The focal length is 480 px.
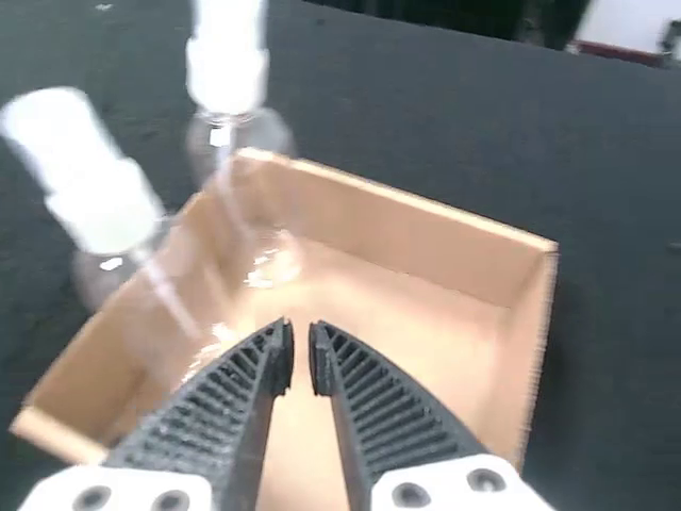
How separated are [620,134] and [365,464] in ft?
0.994

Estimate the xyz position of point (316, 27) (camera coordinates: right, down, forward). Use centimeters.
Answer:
(-1.4, -18.1, 39.3)

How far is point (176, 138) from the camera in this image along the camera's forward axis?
0.337m

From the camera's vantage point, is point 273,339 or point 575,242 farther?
point 575,242

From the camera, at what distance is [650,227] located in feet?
0.871

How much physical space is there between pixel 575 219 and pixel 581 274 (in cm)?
3.6

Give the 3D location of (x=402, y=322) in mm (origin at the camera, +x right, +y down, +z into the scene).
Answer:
(35, 37, 247)

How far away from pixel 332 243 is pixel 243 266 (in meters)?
0.051

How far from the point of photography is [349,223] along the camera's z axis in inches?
10.15

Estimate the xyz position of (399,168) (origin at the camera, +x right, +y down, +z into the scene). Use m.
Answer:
(0.041, -0.051, 0.302)

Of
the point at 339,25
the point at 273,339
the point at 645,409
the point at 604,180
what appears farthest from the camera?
the point at 339,25

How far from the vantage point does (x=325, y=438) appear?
0.724ft

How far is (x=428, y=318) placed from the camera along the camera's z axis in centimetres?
24.8

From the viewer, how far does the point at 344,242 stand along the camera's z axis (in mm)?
266

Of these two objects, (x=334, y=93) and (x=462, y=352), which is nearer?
(x=462, y=352)

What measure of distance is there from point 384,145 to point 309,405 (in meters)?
0.172

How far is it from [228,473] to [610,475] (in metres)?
0.188

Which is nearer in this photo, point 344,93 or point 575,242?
point 575,242

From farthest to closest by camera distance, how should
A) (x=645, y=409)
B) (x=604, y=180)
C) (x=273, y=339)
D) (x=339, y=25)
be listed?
(x=339, y=25), (x=604, y=180), (x=645, y=409), (x=273, y=339)

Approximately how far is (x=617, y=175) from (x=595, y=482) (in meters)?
0.176

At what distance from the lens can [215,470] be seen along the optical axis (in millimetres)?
81

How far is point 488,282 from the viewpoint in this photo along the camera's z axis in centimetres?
24.5

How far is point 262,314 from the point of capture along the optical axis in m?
0.254
